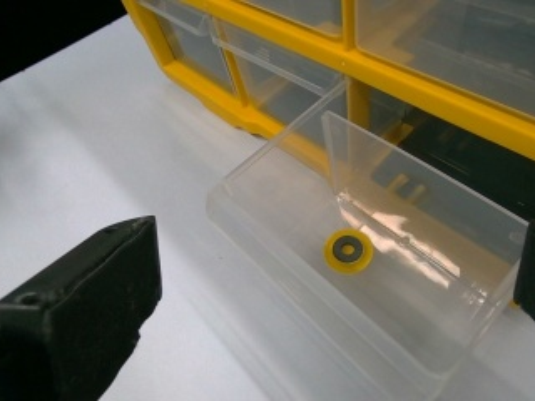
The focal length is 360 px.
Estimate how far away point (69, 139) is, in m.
0.367
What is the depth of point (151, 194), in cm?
30.6
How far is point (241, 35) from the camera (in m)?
0.232
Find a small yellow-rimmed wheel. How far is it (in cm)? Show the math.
Position in the image: (348, 244)
Opposite edges: (325, 251), (371, 251)
Size in pixels = 371 - 325 = 46 px
Real size: about 2.7 cm
Depth = focal length * real size / size in pixels = 360 * 2.7 / 46 = 21.1 cm
